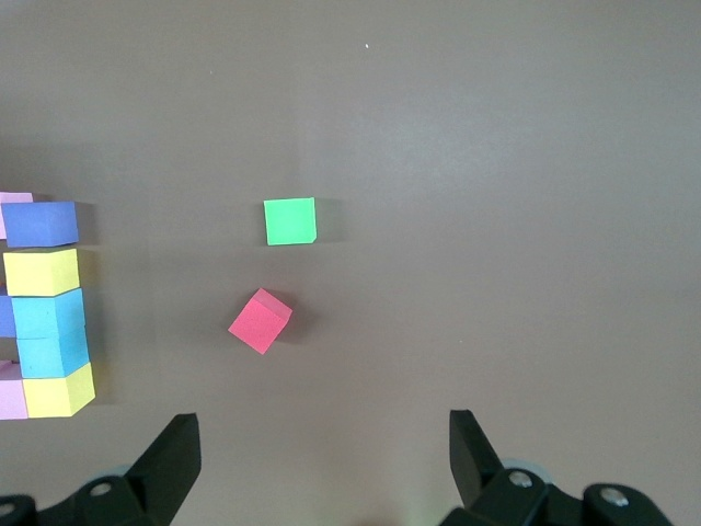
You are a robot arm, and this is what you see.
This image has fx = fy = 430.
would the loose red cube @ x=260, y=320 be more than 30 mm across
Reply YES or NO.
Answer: YES
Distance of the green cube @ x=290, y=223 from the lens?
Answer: about 566 mm
